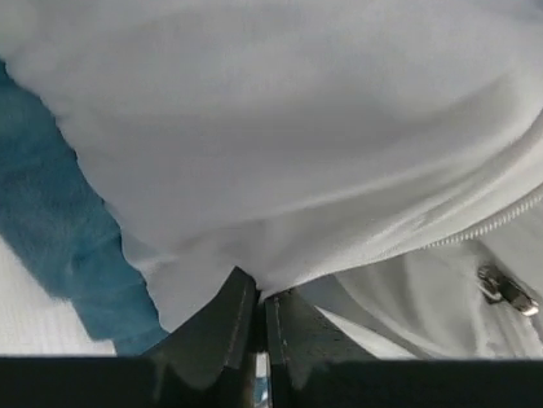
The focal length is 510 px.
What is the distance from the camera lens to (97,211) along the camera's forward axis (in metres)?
0.19

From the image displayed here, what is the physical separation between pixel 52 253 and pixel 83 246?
11 mm

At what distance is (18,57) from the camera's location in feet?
0.51

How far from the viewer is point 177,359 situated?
0.08 meters

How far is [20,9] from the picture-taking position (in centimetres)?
14.6

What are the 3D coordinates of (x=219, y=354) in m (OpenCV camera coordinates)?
(-0.009, 0.023, 0.079)

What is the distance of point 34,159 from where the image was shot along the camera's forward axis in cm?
17.1

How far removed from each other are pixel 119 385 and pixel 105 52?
0.14 m

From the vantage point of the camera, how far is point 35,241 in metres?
0.18

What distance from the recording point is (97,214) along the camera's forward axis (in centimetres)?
19.1

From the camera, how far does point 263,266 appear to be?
0.445 ft

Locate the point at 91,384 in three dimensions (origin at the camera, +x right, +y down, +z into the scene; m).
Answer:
(-0.012, 0.012, 0.034)

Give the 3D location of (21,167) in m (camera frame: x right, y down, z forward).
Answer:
(-0.085, -0.012, 0.169)

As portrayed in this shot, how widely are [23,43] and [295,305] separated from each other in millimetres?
116

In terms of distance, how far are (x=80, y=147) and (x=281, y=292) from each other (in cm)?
10.1

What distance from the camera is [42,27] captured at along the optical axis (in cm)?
15.0
